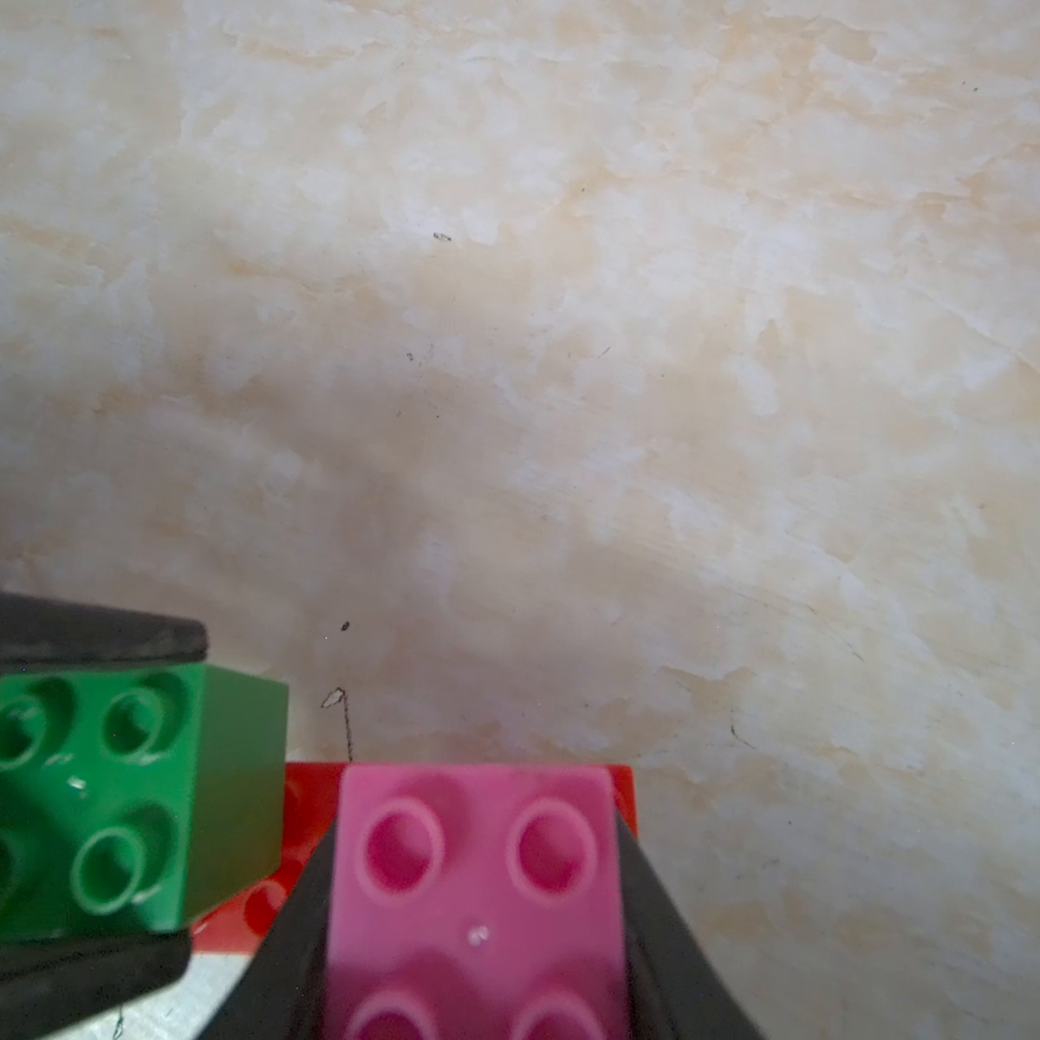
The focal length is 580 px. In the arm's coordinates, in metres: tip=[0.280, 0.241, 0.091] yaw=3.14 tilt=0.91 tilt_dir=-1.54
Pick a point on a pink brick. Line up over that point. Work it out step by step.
Pink brick: pixel (477, 883)
Spot straight below the gripper: (480, 832)
Gap right in the image ≈ 0.000 m
Gap up in the image ≈ -0.003 m
Image right, in the arm's axes = (cos(yaw), sin(yaw)) = (cos(3.14), sin(3.14)) = (-1.000, 0.002)
Image up, in the arm's axes = (-sin(yaw), cos(yaw)) = (-0.002, -1.000)
Move = gap right × image right + gap up × image up = 0.000 × (-1.000, 0.002) + (-0.003) × (-0.002, -1.000) = (0.000, 0.003) m
Target = tip + move = (0.280, 0.241) + (0.000, 0.003) = (0.280, 0.244) m
Length of the move = √(0.000² + 0.003²) = 0.003 m
Already lined up (within 0.02 m)? 0.003 < 0.02, so yes
